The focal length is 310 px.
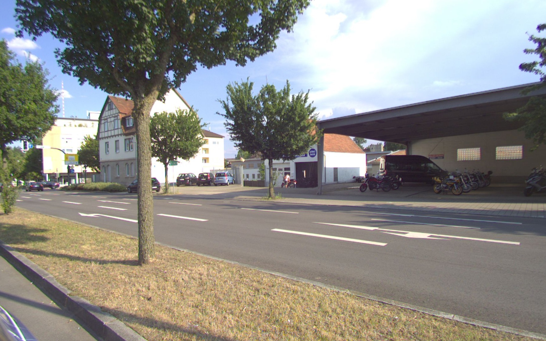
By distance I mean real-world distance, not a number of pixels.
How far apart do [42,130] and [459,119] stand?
2522 centimetres

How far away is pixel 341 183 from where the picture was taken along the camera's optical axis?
115 ft

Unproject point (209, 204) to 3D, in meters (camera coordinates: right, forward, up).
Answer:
(-3.55, 17.19, -1.85)

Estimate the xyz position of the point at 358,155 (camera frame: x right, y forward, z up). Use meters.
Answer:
(10.71, 39.02, 1.84)

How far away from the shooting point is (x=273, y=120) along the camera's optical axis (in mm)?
18444

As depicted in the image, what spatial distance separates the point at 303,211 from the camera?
13086 mm

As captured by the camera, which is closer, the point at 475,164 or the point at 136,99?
the point at 136,99

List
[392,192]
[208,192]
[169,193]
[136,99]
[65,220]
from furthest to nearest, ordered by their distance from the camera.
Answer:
1. [208,192]
2. [169,193]
3. [392,192]
4. [65,220]
5. [136,99]

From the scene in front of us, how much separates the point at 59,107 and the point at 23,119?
2.35 m

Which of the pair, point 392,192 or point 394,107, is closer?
point 394,107

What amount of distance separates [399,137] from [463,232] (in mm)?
22876

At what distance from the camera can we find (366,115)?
18889 millimetres

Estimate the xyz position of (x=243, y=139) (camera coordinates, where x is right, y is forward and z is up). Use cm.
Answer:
(-193, 1997, 197)

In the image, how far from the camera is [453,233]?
7741 millimetres

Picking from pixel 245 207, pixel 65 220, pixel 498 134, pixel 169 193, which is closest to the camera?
pixel 65 220

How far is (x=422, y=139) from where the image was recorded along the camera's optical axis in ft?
104

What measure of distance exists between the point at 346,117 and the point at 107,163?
113 ft

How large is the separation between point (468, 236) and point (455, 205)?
7.24 m

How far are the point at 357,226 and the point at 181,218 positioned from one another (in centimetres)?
610

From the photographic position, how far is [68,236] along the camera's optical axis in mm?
7023

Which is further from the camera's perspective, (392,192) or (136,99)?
(392,192)

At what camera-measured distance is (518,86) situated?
14580 mm

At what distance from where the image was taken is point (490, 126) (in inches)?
985
